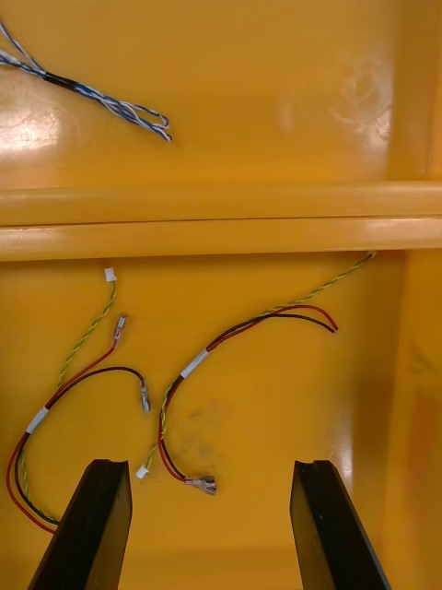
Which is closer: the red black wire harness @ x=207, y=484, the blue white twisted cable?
The blue white twisted cable

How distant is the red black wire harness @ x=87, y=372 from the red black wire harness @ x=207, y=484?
Around 0.116 m

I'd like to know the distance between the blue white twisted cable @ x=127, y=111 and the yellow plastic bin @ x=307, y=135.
Around 0.106 m

